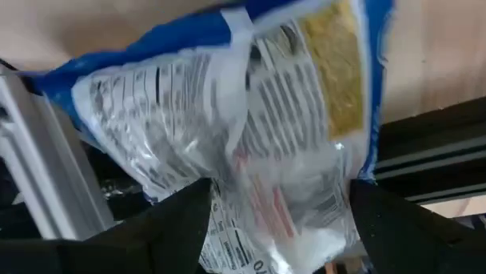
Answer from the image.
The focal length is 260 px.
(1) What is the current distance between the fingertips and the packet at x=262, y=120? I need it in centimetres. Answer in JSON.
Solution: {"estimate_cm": 3.4}
